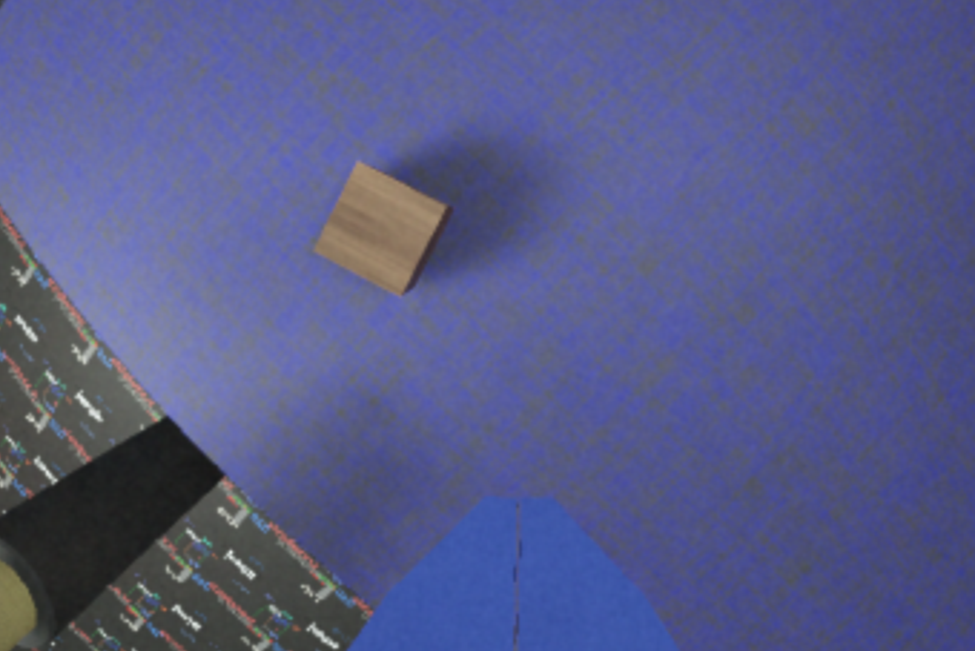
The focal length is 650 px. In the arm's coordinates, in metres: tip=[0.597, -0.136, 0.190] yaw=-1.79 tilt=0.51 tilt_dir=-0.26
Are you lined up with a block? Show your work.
Block: at (382, 230)
Spot straight below the gripper: (511, 347)
Gap right in the picture ~ -0.053 m
Gap up in the picture ~ 0.055 m
Picture right, in the arm's axes = (cos(yaw), sin(yaw)) = (cos(-1.79), sin(-1.79)) = (-0.217, -0.976)
Picture up, in the arm's axes = (-sin(yaw), cos(yaw)) = (0.976, -0.217)
Move = gap right * picture right + gap up * picture up = -0.053 * (-0.217, -0.976) + 0.055 * (0.976, -0.217) = (0.065, 0.040) m
New position = tip + move = (0.597, -0.136) + (0.065, 0.040) = (0.662, -0.096) m
Distance to move = sqrt(0.065**2 + 0.040**2) = 0.076 m
Lined up (within 0.02 m)? 0.076 >= 0.02, so no
